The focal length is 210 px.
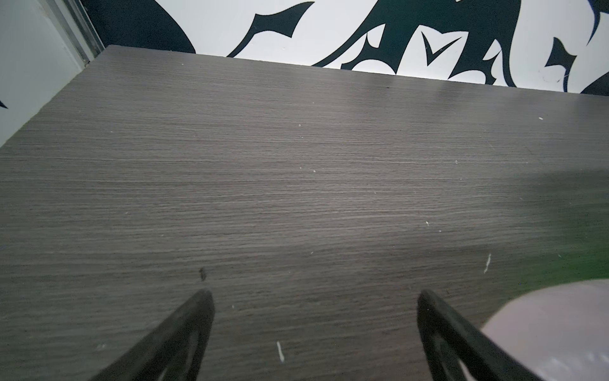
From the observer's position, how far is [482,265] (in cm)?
18.3

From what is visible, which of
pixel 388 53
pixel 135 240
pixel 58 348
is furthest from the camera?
pixel 388 53

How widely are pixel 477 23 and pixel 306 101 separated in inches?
14.48

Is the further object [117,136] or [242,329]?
[117,136]

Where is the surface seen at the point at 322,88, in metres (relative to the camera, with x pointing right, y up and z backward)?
(0.030, 0.152, -0.332)

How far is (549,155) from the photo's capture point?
0.30 metres

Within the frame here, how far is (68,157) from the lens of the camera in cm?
20.5

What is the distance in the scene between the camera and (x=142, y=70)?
302mm

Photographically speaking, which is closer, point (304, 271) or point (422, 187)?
point (304, 271)

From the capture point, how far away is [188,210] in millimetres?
185

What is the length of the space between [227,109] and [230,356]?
0.24 metres

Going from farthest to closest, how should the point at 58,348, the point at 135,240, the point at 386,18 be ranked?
the point at 386,18 > the point at 135,240 > the point at 58,348

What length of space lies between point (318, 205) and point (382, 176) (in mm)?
84

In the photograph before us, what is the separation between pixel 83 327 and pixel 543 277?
1.134 ft

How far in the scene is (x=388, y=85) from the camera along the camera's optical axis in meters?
0.36

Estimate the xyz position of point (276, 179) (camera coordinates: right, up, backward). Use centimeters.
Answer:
(-2.8, 1.1, -21.6)

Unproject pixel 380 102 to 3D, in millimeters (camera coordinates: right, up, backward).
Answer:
(121, 131, -329)

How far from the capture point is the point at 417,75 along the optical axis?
433mm

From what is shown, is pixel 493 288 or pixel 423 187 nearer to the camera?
pixel 493 288

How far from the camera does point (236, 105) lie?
283 millimetres

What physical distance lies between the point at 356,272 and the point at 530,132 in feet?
1.29

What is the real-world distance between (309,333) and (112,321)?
0.12m

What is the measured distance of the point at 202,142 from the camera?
0.770 feet
